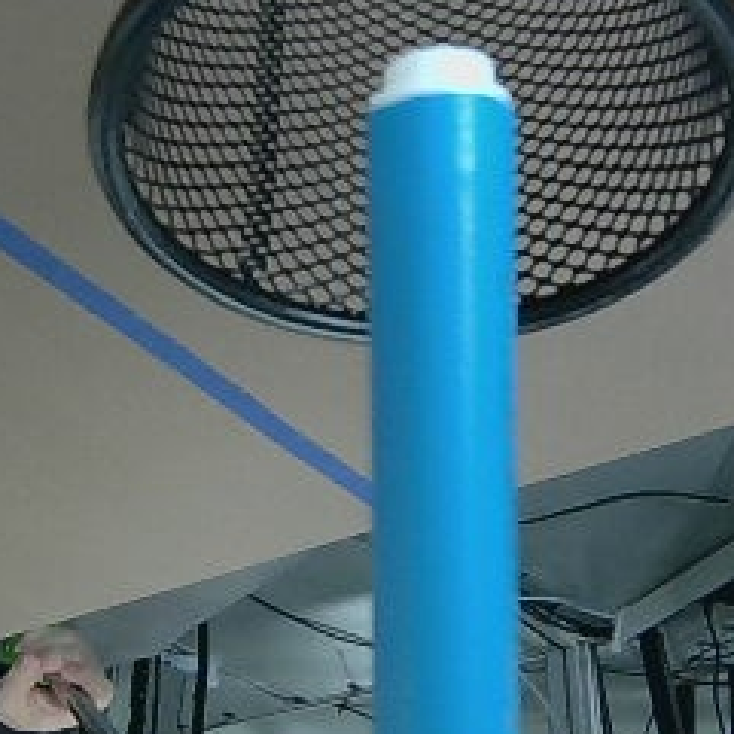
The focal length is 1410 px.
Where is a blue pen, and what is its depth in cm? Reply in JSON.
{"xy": [449, 558], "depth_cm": 11.9}
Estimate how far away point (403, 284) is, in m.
0.118
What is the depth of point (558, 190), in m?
0.237
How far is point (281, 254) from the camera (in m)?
0.229
